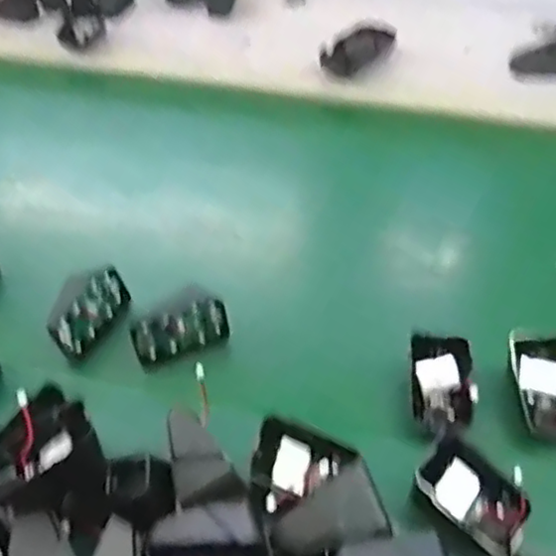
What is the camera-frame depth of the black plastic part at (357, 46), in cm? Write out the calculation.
Opposite edges: (322, 69), (392, 27)
Actual span parallel to the image plane ≈ 9.4 cm
Span in the image = √((392 − 322)² + (69 − 27)²) = 82 px
Focal length ≈ 660 px
Depth = focal length × actual span / span in the image = 660 × 9.4 / 82 = 75.7 cm
